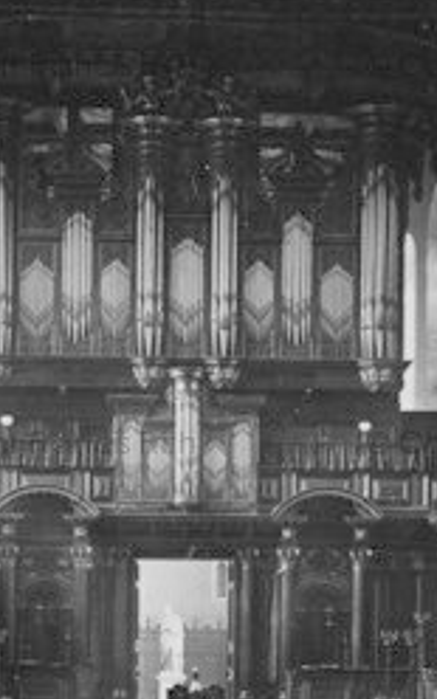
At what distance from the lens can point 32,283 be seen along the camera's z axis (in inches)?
1158

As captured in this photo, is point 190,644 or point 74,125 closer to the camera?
point 74,125

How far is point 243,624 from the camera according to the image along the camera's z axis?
2743cm

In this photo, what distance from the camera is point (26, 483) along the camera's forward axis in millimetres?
27046

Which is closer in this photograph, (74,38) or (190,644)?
(74,38)

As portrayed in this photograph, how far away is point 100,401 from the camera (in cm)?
2893

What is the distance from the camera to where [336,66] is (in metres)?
29.2

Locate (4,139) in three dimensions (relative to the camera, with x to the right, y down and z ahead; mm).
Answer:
(-3096, -3035, 29610)

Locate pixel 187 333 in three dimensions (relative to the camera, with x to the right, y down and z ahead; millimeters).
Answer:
(-443, -220, 29092)

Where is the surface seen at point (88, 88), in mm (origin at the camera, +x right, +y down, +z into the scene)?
(-1902, -3831, 30062)

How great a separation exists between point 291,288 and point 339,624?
16.7ft

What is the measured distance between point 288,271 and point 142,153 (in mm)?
2706

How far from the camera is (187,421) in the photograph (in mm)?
27783

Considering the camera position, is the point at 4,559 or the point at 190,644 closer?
the point at 4,559

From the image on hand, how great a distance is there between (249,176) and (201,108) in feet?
4.43

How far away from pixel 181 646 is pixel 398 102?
12474 millimetres

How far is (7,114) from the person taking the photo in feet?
97.1

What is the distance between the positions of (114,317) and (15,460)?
288 centimetres

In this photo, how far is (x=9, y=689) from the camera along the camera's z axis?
26290mm

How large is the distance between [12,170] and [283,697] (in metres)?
9.08

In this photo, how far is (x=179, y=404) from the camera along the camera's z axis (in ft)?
91.5
